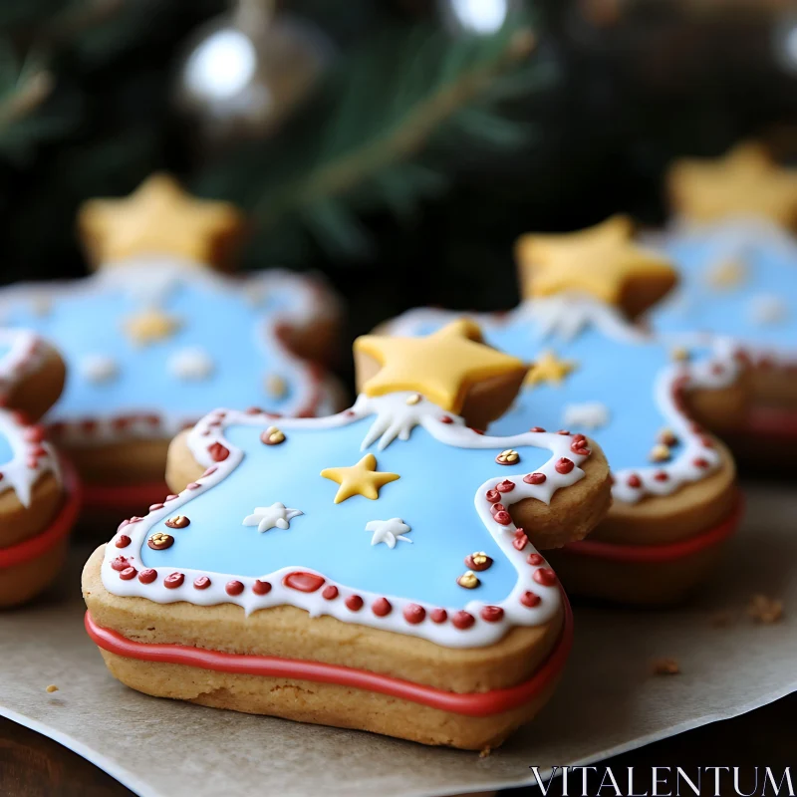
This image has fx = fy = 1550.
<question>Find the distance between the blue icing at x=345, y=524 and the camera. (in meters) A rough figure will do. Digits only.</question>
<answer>0.23</answer>
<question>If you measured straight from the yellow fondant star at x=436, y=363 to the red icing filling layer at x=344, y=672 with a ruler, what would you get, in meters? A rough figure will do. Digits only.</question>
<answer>0.06</answer>
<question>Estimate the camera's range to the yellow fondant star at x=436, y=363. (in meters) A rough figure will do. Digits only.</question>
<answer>0.26</answer>
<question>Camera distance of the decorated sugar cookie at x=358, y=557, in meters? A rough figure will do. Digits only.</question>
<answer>0.23</answer>
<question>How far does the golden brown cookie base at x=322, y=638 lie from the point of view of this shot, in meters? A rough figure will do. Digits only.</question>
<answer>0.22</answer>
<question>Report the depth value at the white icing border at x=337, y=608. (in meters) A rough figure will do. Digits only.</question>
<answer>0.22</answer>
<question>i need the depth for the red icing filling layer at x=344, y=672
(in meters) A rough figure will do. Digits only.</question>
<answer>0.22</answer>
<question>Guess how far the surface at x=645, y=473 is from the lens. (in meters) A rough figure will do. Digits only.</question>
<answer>0.26</answer>
